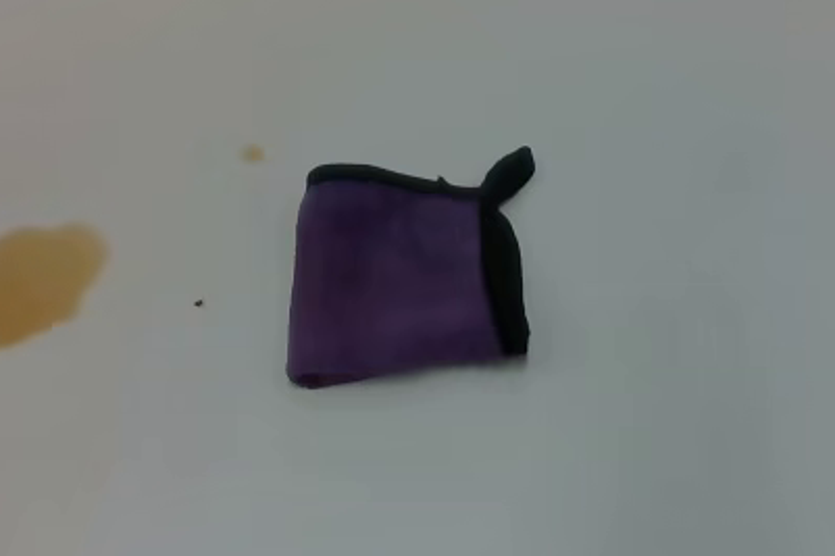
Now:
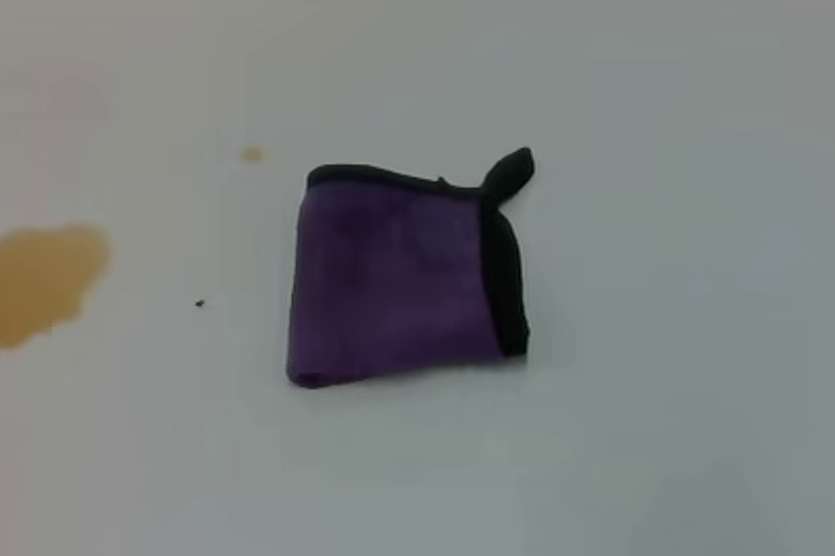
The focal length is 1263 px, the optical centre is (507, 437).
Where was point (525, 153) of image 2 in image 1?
[525, 152]
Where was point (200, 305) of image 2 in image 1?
[199, 304]
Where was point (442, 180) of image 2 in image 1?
[442, 180]
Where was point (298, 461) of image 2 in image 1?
[298, 461]
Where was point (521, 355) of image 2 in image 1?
[522, 354]
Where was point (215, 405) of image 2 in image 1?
[215, 404]
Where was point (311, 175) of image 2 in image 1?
[311, 174]
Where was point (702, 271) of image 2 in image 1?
[703, 271]
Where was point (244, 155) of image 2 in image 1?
[243, 154]
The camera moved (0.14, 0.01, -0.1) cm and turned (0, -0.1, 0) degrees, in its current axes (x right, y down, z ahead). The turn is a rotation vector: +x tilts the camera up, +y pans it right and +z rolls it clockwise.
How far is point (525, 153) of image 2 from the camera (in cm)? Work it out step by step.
In image 1: (525, 152)
Lens distortion: small
With the camera's turn undone = (525, 152) rotated by (0, 0.1, 0) degrees = (527, 152)
Parallax in x = 527 - 525 = 2 px, too small to triangulate
Depth ≈ 63.1 cm
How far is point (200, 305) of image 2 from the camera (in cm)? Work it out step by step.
In image 1: (199, 304)
Lens distortion: small
With the camera's turn undone = (199, 304) rotated by (0, 0.1, 0) degrees = (201, 304)
Parallax in x = 201 - 200 = 1 px, too small to triangulate
Depth ≈ 58.5 cm
